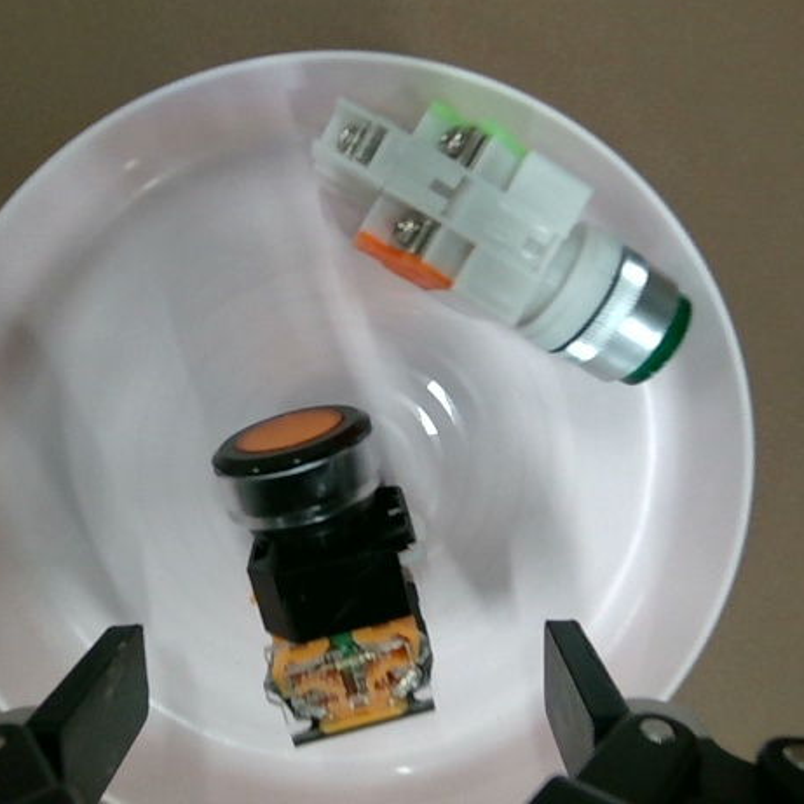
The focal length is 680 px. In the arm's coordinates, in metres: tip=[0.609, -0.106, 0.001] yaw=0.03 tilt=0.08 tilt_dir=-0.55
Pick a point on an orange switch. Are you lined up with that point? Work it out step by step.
Orange switch: at (320, 565)
Where the gripper would land: (345, 633)
Offset right in the picture: about -0.005 m
Offset up in the picture: about 0.028 m
Picture right, in the arm's axes = (cos(yaw), sin(yaw)) = (cos(0.03), sin(0.03)) = (1.000, 0.030)
Picture up, in the arm's axes = (-sin(yaw), cos(yaw)) = (-0.030, 1.000)
Move = offset right * picture right + offset up * picture up = -0.005 * (1.000, 0.030) + 0.028 * (-0.030, 1.000) = (-0.006, 0.028) m
Target = tip + move = (0.609, -0.106) + (-0.006, 0.028) = (0.603, -0.078) m
Length of the move = sqrt((-0.006)^2 + 0.028^2) = 0.029 m
Lined up (within 0.02 m)? 0.029 >= 0.02, so no
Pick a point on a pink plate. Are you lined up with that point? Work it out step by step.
Pink plate: at (21, 388)
Where the gripper would land: (345, 633)
Offset right in the picture: about -0.071 m
Offset up in the picture: about 0.062 m
Picture right, in the arm's axes = (cos(yaw), sin(yaw)) = (cos(0.03), sin(0.03)) = (1.000, 0.030)
Picture up, in the arm's axes = (-sin(yaw), cos(yaw)) = (-0.030, 1.000)
Move = offset right * picture right + offset up * picture up = -0.071 * (1.000, 0.030) + 0.062 * (-0.030, 1.000) = (-0.073, 0.060) m
Target = tip + move = (0.609, -0.106) + (-0.073, 0.060) = (0.536, -0.046) m
Length of the move = sqrt((-0.073)^2 + 0.060^2) = 0.094 m
Lined up (within 0.02 m)? 0.094 >= 0.02, so no
